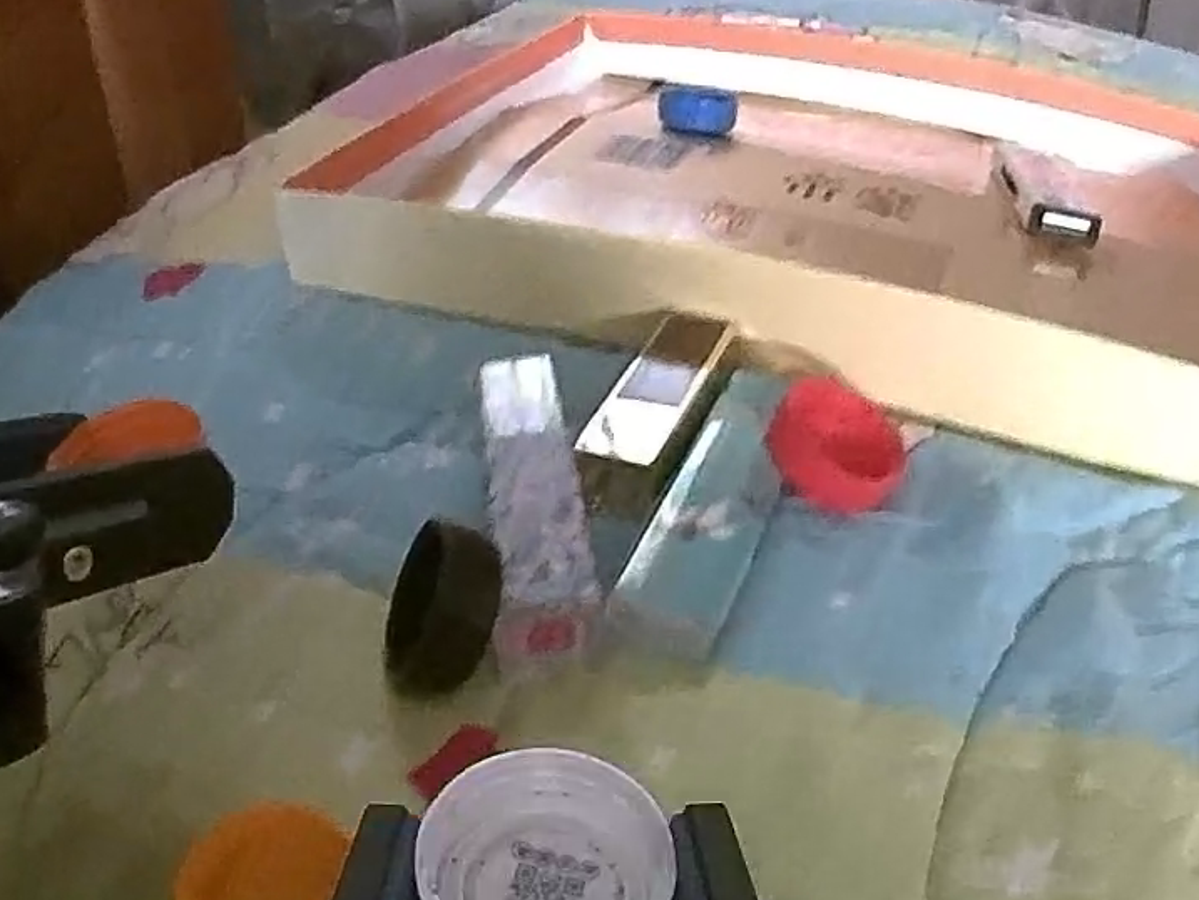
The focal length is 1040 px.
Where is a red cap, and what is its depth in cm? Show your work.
Pixel: (836, 445)
Endpoints: (775, 414), (897, 483)
Size in pixels = sqrt((897 - 775)^2 + (483 - 414)^2) = 140 px
Physical size ≈ 3.0 cm
Depth = focal length * physical size / size in pixels = 1040 * 3.0 / 140 = 22.3 cm
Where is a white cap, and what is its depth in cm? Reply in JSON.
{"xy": [539, 853], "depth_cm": 11.8}
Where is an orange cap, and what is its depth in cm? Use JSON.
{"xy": [260, 869], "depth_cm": 15.4}
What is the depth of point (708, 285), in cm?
24.4
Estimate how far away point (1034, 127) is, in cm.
36.7
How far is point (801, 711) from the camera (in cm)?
17.8
